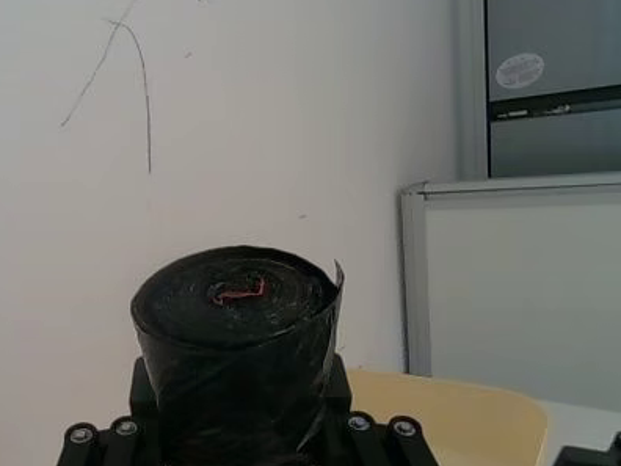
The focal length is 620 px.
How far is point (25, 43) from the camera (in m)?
0.351
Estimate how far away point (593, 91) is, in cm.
87.6
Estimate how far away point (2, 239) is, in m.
0.357
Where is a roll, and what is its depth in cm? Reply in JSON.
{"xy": [234, 333], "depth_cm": 14.4}
